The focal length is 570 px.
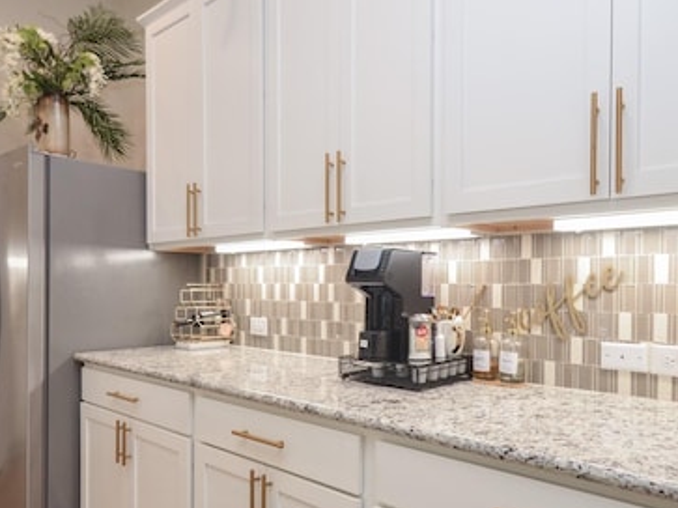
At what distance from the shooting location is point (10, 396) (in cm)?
257

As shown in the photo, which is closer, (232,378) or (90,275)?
(232,378)

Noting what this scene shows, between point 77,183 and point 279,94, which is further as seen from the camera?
point 77,183

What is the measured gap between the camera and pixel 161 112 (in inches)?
107

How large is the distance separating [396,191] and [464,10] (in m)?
0.53

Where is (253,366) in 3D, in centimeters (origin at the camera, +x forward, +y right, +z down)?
(214, -31, 42)

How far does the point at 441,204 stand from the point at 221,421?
948 mm

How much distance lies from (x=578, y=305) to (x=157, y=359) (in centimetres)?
163

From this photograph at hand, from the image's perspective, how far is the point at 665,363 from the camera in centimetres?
141

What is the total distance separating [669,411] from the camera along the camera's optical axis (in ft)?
4.27

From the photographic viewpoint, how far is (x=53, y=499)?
97.8 inches

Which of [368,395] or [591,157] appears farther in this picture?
[368,395]

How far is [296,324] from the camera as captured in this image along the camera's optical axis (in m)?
2.53

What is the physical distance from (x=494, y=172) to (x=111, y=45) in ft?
8.19

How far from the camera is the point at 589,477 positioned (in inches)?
36.7

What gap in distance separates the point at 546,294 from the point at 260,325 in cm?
145

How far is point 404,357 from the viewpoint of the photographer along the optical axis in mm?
1742

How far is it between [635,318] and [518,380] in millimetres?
378

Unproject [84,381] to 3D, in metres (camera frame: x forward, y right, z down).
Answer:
(2.55, -1.09, 0.56)

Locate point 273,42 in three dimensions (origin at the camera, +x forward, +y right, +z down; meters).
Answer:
(2.14, -0.23, -0.77)

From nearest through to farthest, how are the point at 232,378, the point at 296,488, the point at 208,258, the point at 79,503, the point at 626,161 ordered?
the point at 626,161 → the point at 296,488 → the point at 232,378 → the point at 79,503 → the point at 208,258

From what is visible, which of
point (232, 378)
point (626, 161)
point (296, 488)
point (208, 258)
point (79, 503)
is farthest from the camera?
point (208, 258)

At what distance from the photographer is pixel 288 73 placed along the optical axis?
82.2 inches
